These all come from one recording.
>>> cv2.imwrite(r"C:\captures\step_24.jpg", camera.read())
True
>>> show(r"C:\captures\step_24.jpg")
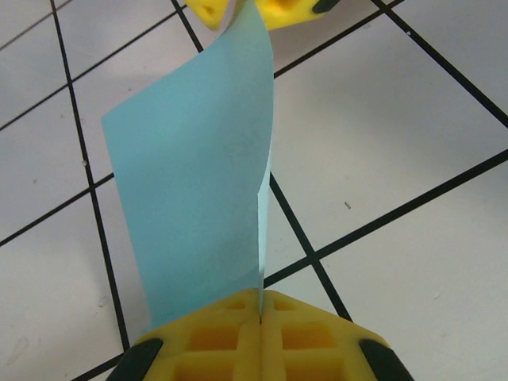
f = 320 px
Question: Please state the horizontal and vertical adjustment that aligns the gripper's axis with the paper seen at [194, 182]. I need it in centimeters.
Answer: left by 3.2 centimetres and up by 0.4 centimetres

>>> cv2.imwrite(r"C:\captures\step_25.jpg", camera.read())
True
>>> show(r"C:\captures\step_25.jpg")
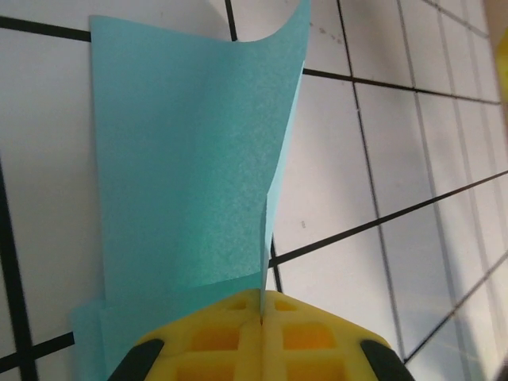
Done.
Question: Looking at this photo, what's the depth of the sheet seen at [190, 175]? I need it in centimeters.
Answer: about 13.1 centimetres

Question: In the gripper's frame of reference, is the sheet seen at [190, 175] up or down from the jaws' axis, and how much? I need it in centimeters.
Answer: up by 2.0 centimetres

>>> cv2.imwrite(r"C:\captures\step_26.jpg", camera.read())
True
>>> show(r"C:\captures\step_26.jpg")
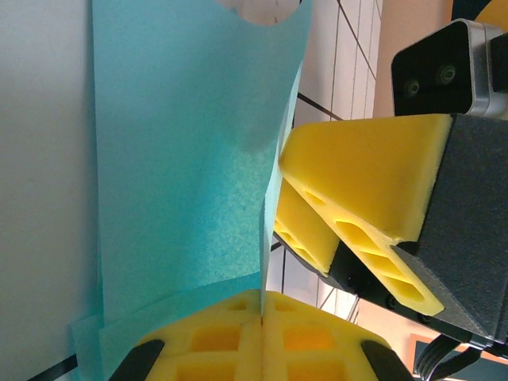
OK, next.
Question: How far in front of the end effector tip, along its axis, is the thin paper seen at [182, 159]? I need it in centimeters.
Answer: about 4.0 centimetres

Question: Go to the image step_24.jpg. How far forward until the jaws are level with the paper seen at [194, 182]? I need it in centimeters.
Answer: about 8.0 centimetres

